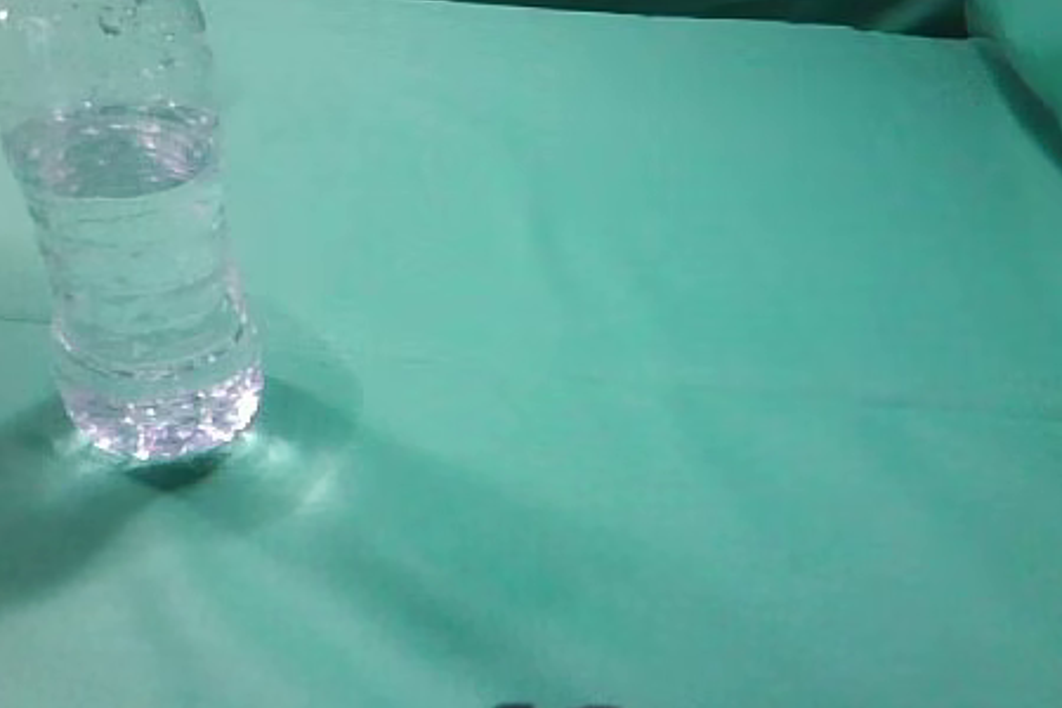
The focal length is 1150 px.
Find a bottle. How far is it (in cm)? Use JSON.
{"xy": [97, 100], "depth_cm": 28.5}
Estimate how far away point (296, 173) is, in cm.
51.2
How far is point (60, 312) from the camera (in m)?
0.326
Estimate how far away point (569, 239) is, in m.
0.476
